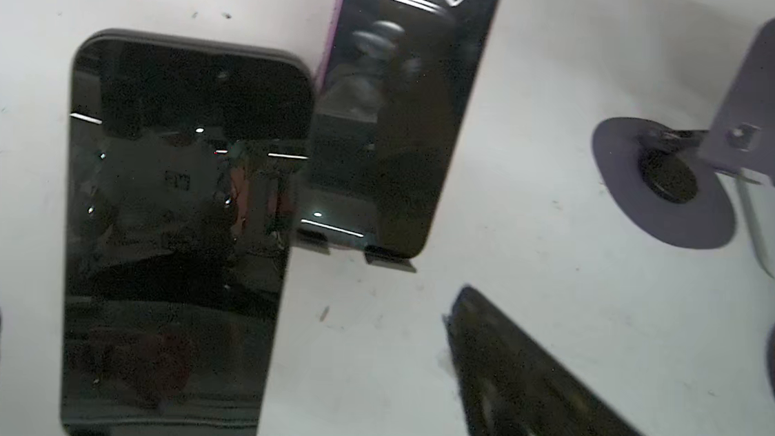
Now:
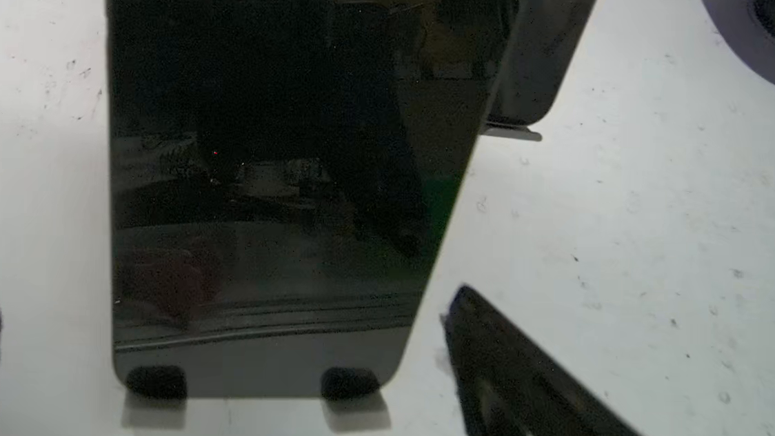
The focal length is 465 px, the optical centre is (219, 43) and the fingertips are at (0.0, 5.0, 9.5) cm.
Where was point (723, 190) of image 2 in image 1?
[589, 326]
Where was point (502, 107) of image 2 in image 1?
[386, 242]
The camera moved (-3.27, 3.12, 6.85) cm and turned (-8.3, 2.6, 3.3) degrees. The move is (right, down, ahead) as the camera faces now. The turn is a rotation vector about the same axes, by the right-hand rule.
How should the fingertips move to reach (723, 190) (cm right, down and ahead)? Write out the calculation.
In image 1: (589, 326)
Lens distortion: small
Corrected for the turn = (589, 326) rotated by (8.3, -2.6, -3.3) degrees = (545, 215)
Disparity in x = 545 - 723 = -178 px
Pixels from centre = 545 - 219 = 326 px
Depth = (focal length * move right - pixels from centre * move ahead) / disparity = (465 * (-3.27) - 326 * 6.85) / (-178) = (-1520.55 - 2233.1) / (-178) = -3753.65 / (-178) = 21.1 cm
Right of the camera ~ 23.0 cm
Down from the camera ~ 6.3 cm
From the fingertips = (right, down, depth) - fingertips = (23.0, 6.3, 21.1) - (0.0, 5.0, 9.5) = (23.0, 1.3, 11.6) cm
If I closed now, would that point be between the fingertips? no
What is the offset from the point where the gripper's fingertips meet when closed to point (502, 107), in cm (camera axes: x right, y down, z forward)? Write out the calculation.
In image 1: (386, 242)
Lens distortion: small
Corrected for the turn = (386, 242) rotated by (8.3, -2.6, -3.3) degrees = (364, 156)
Disparity in x = 364 - 502 = -138 px
Pixels from centre = 364 - 219 = 145 px
Depth = (focal length * move right - pixels from centre * move ahead) / disparity = (465 * (-3.27) - 145 * 6.85) / (-138) = (-1520.55 - 993.25) / (-138) = -2513.8 / (-138) = 18.2 cm
Right of the camera ~ 11.1 cm
Down from the camera ~ 2.3 cm
From the fingertips = (right, down, depth) - fingertips = (11.1, 2.3, 18.2) - (0.0, 5.0, 9.5) = (11.1, -2.7, 8.7) cm
If I closed now, would that point be between the fingertips? no
